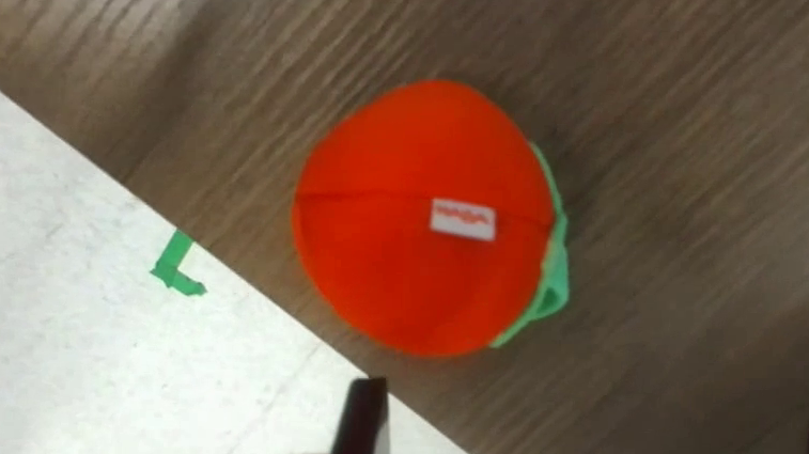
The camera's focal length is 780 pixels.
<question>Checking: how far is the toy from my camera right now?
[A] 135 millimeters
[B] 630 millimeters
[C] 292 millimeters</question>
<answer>[A]</answer>
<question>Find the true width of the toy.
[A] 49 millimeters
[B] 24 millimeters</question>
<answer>[A]</answer>
